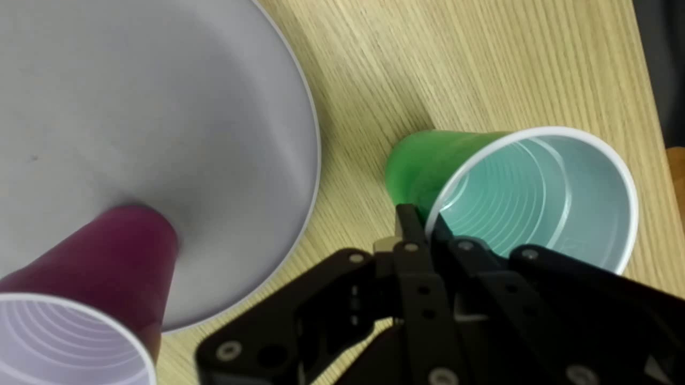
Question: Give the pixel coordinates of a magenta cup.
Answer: <117, 256>

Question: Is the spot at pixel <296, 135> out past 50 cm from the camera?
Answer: no

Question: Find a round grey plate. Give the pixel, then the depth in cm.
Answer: <214, 133>, 25.6 cm

